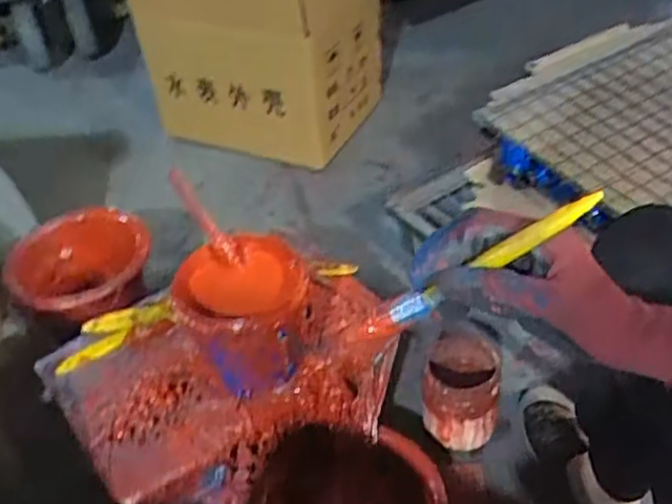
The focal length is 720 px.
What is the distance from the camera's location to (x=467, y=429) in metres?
0.974

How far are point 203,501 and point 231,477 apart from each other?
44 millimetres

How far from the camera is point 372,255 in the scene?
3.900 ft

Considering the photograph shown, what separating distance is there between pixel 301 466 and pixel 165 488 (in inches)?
6.31

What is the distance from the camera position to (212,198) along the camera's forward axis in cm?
131.7

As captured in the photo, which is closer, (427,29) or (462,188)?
(462,188)

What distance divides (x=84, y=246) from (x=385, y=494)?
58.8 centimetres

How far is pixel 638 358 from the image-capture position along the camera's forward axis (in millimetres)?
432

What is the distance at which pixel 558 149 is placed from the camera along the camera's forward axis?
0.606 meters

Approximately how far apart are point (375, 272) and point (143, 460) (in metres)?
0.520

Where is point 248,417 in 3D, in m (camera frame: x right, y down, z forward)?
(-0.102, 0.192, 0.829)

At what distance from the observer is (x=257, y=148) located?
1.669 m

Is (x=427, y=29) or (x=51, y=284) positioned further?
(x=427, y=29)

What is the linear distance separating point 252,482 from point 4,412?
0.431 m

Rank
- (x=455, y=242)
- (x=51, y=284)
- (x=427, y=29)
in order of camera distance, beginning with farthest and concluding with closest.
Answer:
(x=427, y=29)
(x=51, y=284)
(x=455, y=242)

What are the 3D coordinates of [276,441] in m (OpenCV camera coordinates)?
(-0.071, 0.227, 0.856)

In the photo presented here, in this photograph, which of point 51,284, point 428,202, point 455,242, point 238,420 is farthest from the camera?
point 428,202

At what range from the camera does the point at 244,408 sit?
0.831m

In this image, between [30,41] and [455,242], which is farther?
[30,41]

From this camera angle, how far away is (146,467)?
0.800m

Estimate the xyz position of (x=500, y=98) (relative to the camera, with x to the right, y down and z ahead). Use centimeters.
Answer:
(29.6, -27.7, 129.1)

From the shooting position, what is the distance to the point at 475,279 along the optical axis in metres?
0.414

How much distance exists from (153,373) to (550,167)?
0.525 metres
